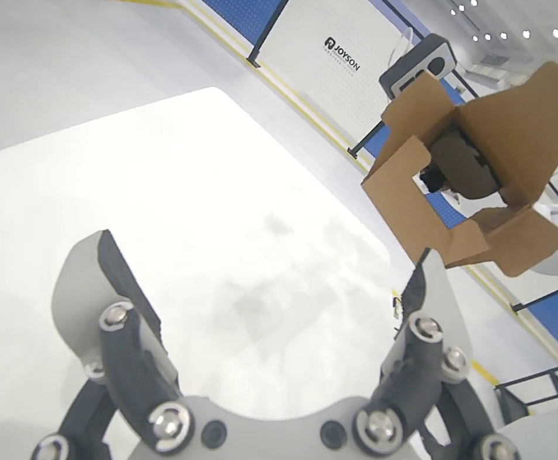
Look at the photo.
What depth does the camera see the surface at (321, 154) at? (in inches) 101.3 inches
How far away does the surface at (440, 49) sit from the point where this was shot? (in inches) 10.2 inches
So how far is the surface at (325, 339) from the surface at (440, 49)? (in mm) 368 millimeters
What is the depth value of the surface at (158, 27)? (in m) 2.118 meters
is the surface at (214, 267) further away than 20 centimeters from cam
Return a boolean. true
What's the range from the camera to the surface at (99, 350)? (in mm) 77 millimeters
